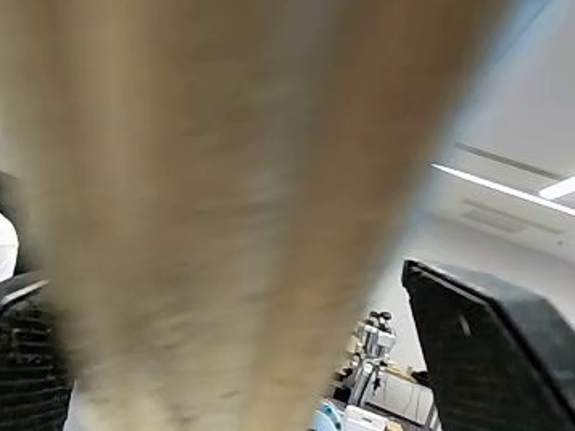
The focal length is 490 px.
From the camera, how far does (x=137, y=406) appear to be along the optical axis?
79mm

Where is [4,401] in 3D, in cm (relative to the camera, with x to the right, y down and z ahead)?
(-3.7, 2.4, 5.9)

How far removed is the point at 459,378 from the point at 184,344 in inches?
1.68

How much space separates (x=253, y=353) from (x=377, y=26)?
0.048m

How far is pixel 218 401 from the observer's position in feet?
0.262

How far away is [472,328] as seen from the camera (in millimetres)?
73

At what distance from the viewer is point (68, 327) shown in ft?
0.230

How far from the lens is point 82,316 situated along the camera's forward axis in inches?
2.68

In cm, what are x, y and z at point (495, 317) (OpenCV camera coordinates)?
(2.8, 1.4, 6.9)

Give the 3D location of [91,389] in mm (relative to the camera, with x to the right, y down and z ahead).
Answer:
(-33, 30, 78)

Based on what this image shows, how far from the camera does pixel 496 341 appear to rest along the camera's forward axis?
6.7 centimetres

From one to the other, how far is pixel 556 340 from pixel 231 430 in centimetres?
5.4

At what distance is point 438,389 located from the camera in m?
0.086

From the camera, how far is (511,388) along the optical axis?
0.064 metres

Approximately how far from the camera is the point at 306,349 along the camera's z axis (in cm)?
7.6

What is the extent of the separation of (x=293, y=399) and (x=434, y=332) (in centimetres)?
2.7
